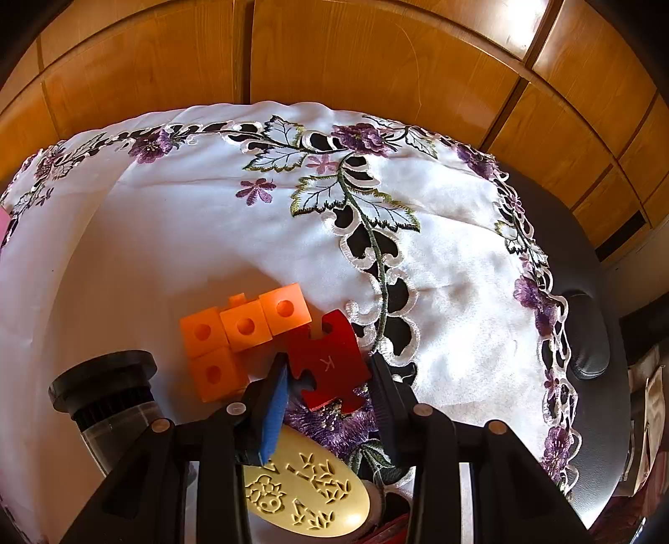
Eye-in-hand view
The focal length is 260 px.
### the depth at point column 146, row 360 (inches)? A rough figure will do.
approx. 3 inches

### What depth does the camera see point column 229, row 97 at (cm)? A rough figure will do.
approx. 26 centimeters

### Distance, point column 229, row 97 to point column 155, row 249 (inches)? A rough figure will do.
approx. 11 inches

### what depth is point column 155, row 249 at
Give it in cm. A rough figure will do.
approx. 14 centimeters

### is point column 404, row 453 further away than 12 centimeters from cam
nope

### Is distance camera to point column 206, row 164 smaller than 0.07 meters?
nope

